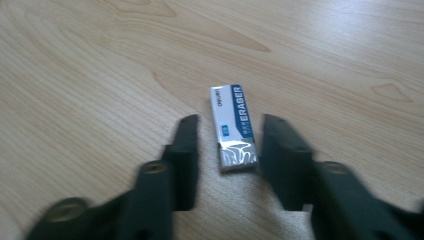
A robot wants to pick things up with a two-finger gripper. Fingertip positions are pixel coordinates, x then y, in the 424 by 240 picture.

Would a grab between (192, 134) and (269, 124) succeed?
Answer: Yes

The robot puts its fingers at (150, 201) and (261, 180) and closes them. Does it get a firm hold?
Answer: No

